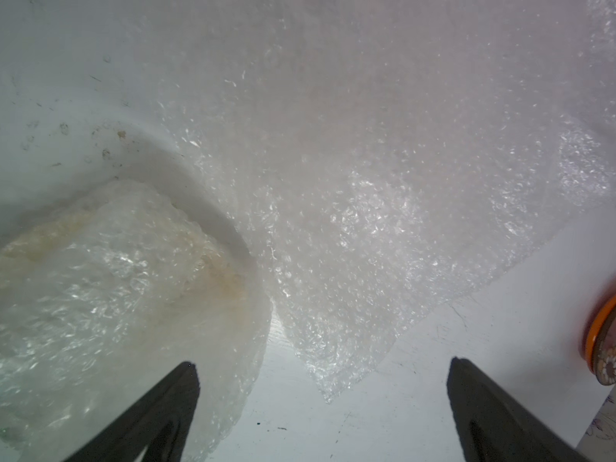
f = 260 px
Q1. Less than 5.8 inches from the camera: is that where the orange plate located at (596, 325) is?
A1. No

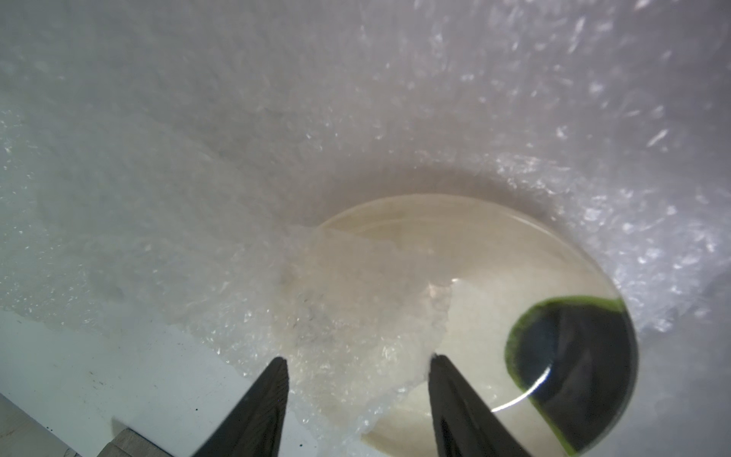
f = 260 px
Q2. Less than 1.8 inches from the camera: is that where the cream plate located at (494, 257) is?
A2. No

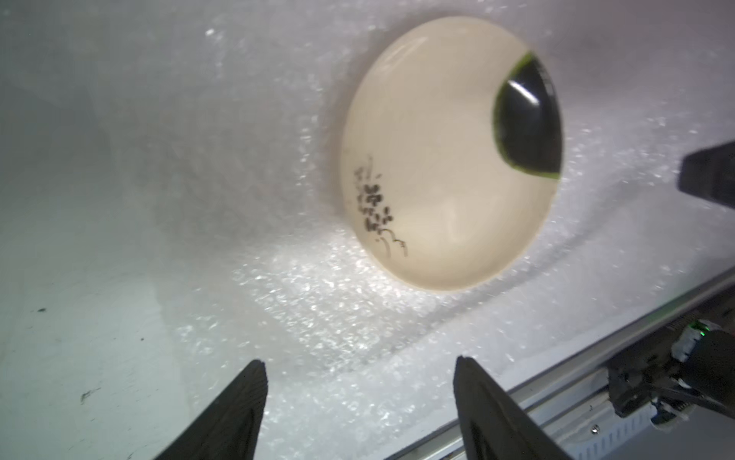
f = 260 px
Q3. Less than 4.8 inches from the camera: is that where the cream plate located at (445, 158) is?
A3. No

